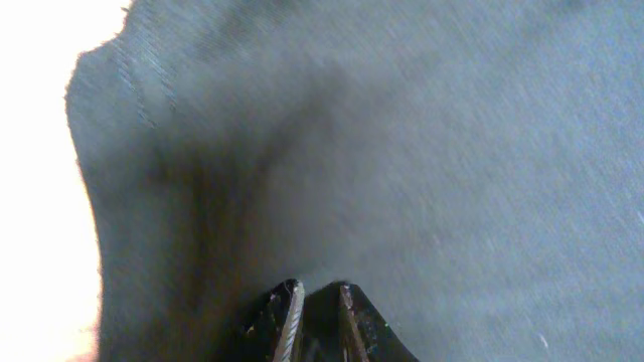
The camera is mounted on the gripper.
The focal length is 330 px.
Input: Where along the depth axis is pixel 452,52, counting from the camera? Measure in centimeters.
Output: It's roughly 11.5 cm from the lens.
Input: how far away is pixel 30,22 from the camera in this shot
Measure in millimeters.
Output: It's roughly 97 mm from the lens.
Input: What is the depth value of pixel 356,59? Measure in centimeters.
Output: Somewhere near 11.0 cm.
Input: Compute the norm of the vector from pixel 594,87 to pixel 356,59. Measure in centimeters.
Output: roughly 9.1 cm
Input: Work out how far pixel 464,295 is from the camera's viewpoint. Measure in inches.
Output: I'd say 4.2 in.
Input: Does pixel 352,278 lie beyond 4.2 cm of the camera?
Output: Yes
